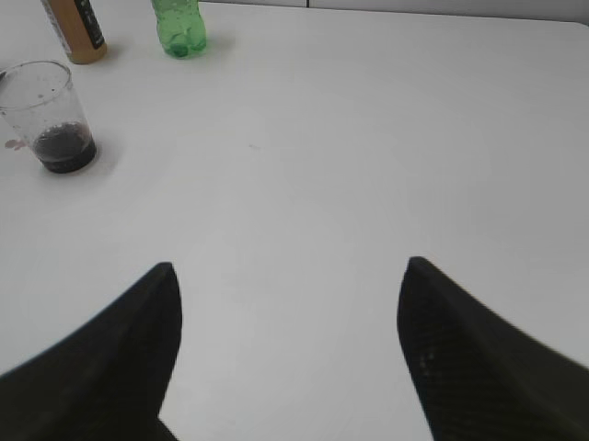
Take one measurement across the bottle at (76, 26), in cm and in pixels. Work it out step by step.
Actual size ~ 4.8 cm
Edge pixels: (58, 35), (94, 18)
Size in pixels = sqrt((94 - 58)**2 + (35 - 18)**2) = 40 px
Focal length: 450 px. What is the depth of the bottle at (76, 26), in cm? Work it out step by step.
Distance from the camera = focal length * actual size / size in pixels = 450 * 4.8 / 40 = 54.0 cm
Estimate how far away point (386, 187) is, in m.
0.43
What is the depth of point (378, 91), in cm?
52.9
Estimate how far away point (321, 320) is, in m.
0.35
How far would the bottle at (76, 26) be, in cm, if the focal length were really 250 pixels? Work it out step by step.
Distance from the camera = focal length * actual size / size in pixels = 250 * 4.8 / 40 = 30.0 cm
